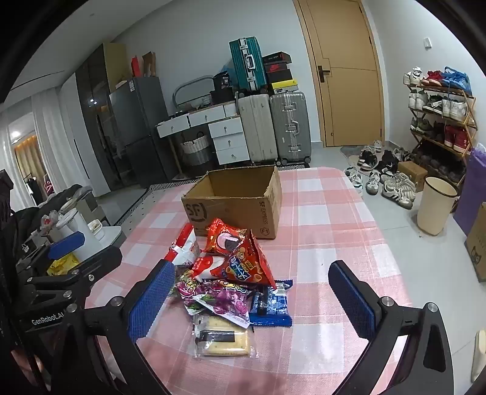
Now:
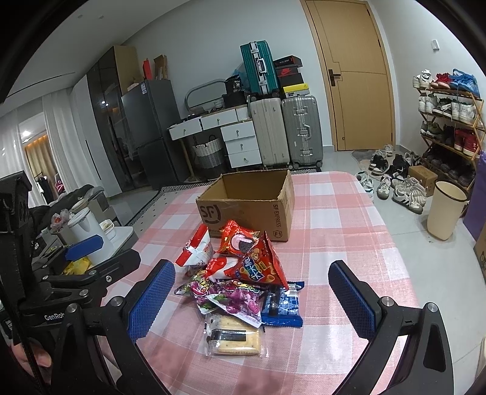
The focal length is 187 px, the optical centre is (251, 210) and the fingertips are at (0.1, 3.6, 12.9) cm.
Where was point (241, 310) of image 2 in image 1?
[229, 311]
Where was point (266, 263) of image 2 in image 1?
[252, 262]
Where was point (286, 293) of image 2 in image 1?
[274, 293]
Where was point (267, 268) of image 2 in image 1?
[253, 268]
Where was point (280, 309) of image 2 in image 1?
[269, 308]
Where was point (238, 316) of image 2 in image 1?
[226, 316]
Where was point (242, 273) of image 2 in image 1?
[228, 273]
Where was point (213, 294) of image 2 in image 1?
[200, 294]
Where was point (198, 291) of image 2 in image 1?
[185, 291]
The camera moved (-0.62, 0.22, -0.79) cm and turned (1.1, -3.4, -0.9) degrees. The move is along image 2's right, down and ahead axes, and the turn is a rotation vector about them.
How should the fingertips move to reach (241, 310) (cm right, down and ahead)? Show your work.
Same point in image 1: (229, 311)
Lens distortion: too large to triangulate
Depth ≈ 27.0 cm
Right of the camera ≈ -1.6 cm
Down from the camera ≈ 16.2 cm
From the fingertips = (right, down, depth) - fingertips = (-1.6, 16.2, 27.0) - (0.1, 3.6, 12.9) = (-1.7, 12.6, 14.1) cm
Would the fingertips close on that exact spot? no
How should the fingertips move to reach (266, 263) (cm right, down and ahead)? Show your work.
Same point in image 1: (252, 262)
Lens distortion: small
Corrected for the turn = (252, 262) rotated by (-1.1, 3.4, 0.9) degrees = (262, 266)
Shift in x = 262 - 266 = -4 px, too small to triangulate
Depth ≈ 28.9 cm
Right of the camera ≈ 2.3 cm
Down from the camera ≈ 8.4 cm
From the fingertips = (right, down, depth) - fingertips = (2.3, 8.4, 28.9) - (0.1, 3.6, 12.9) = (2.2, 4.8, 16.0) cm
Would the fingertips close on that exact spot? no
